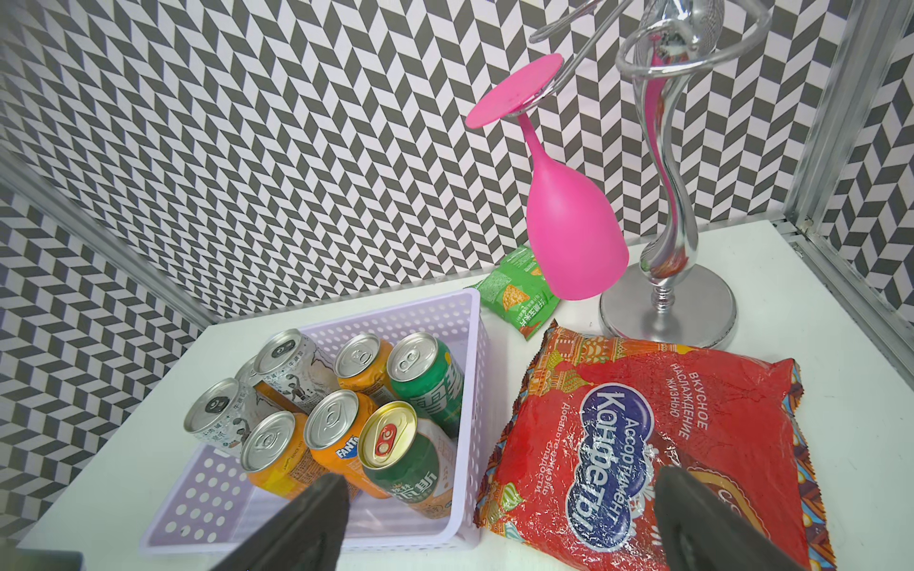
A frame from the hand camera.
<question>How much more must the gripper move forward for its fingers to be level with the green bag at (514, 297)?</question>
<answer>approx. 13.4 inches</answer>
<question>What is the depth gap between the gripper fingertips and the red bag at (668, 421), along the approach direction only?</question>
<answer>approx. 5.4 inches</answer>
<question>What's the sideways correction so the jaws line up with the red bag at (668, 421)?</question>
<answer>right: 6.0 inches</answer>
<question>Do I correct left or right to get aligned with the green bag at (514, 297)?</question>
<answer>right</answer>
